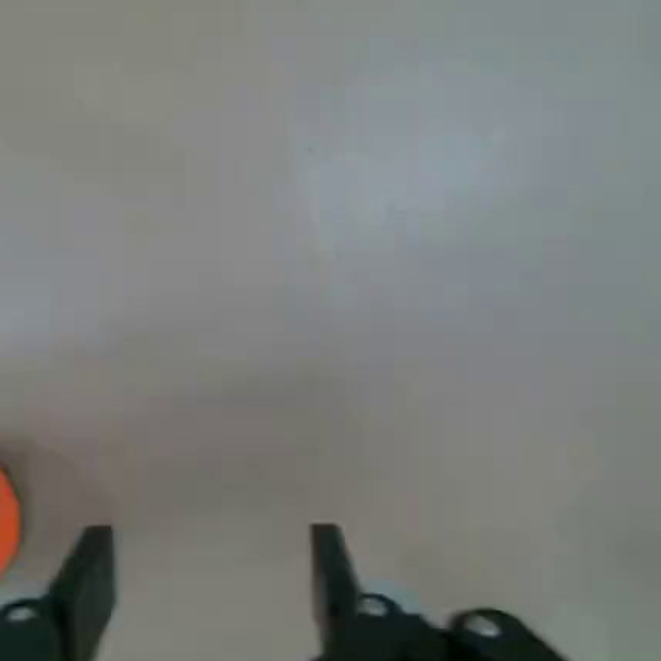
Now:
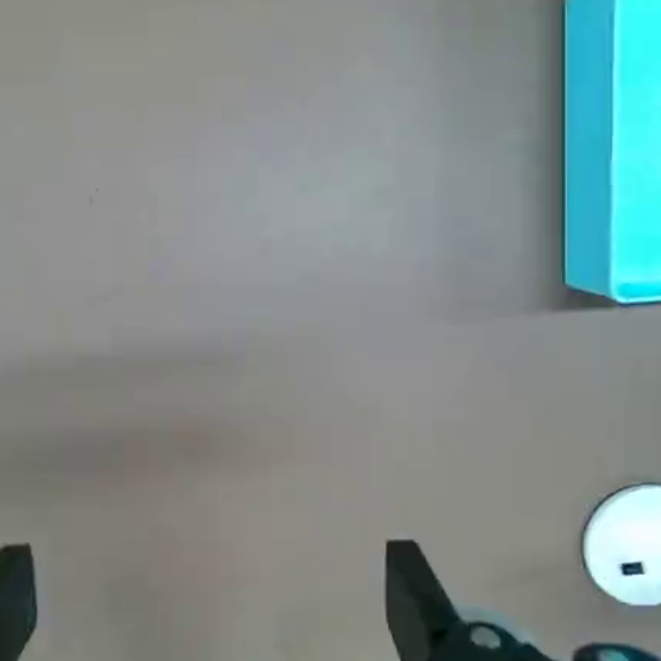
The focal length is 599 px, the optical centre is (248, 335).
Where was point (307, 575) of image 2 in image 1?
[617, 492]
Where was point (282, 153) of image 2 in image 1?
[507, 44]
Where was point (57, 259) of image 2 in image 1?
[291, 211]
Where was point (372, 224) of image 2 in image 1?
[621, 95]
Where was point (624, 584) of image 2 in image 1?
out of view
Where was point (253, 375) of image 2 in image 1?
[518, 286]
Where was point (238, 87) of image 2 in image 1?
out of view
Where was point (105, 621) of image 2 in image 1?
[404, 578]
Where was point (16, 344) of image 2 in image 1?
[264, 306]
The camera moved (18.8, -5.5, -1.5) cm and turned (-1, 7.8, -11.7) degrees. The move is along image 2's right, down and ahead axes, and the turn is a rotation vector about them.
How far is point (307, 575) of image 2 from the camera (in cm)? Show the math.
In image 1: (617, 492)
Lens distortion: small
Corrected for the turn = (617, 492) rotated by (1, -7.8, 11.7) degrees = (477, 530)
Shift in x = 477 − 307 = 170 px
Pixels from centre = 477 − 248 = 229 px
Depth = (focal length × move right − pixels from centre × move ahead) ÷ shift = (599 × 18.8 − 229 × (-1.5)) ÷ 170 = (11261.2 − (-343.5)) ÷ 170 = 11604.7 ÷ 170 = 68.3 cm
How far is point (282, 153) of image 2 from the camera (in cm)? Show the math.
In image 1: (507, 44)
Lens distortion: small
Corrected for the turn = (507, 44) rotated by (1, -7.8, 11.7) degrees = (468, 95)
Shift in x = 468 − 282 = 186 px
Pixels from centre = 468 − 248 = 220 px
Depth = (focal length × move right − pixels from centre × move ahead) ÷ shift = (599 × 18.8 − 220 × (-1.5)) ÷ 186 = (11261.2 − (-330)) ÷ 186 = 11591.2 ÷ 186 = 62.3 cm
